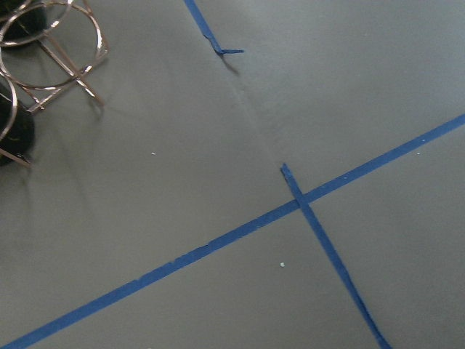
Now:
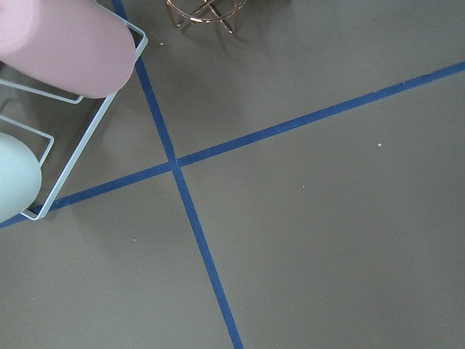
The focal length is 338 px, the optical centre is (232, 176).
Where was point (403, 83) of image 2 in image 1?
[175, 260]
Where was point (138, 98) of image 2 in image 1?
out of view
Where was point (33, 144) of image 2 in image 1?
out of view
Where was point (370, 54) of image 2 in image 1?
[130, 230]
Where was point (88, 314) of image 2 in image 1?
out of view
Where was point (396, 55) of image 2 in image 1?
[163, 228]
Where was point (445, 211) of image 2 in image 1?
out of view
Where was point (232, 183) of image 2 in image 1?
out of view
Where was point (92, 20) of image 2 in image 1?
out of view
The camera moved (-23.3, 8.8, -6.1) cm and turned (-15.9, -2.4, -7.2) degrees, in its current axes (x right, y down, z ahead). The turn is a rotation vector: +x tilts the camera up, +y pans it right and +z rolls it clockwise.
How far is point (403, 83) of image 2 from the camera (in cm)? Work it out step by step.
Same point in image 1: (175, 260)
Lens distortion: small
Corrected for the turn = (175, 260) rotated by (15.9, 2.4, 7.2) degrees = (187, 158)
Shift in x = 187 - 403 = -216 px
Pixels from centre = 187 - 232 = -45 px
Depth = (focal length * move right - pixels from centre * move ahead) / shift = (338 * (-23.3) - (-45) * (-6.1)) / (-216) = (-7875.4 - 274.5) / (-216) = -8149.9 / (-216) = 37.7 cm
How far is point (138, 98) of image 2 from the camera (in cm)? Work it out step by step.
Same point in image 1: out of view, so can't triangulate
Estimated depth: about 36.9 cm
